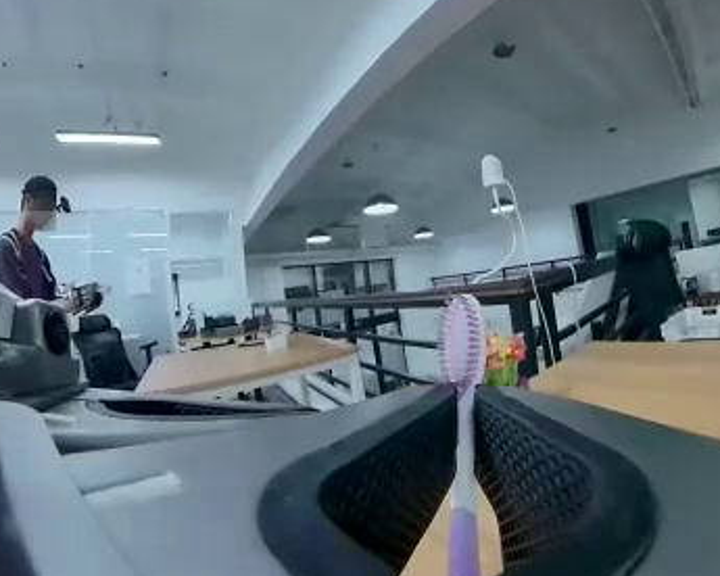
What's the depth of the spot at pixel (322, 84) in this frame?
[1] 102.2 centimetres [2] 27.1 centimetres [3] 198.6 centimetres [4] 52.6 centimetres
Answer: [3] 198.6 centimetres
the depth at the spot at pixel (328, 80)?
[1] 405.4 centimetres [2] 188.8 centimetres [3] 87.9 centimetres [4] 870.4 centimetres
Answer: [2] 188.8 centimetres
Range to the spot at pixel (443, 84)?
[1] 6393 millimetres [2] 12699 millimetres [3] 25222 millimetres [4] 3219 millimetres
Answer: [4] 3219 millimetres
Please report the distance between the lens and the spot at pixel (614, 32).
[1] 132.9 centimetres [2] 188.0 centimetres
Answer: [2] 188.0 centimetres
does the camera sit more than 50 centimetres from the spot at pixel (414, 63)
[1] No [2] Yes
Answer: [2] Yes
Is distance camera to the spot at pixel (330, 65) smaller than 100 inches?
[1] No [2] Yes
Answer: [2] Yes
